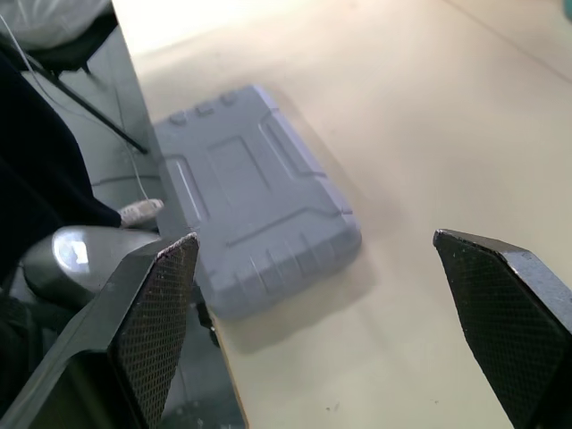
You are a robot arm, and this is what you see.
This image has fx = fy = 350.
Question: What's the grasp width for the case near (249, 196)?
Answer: Something like 10.9 cm.

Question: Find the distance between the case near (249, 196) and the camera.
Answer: About 26.3 cm.

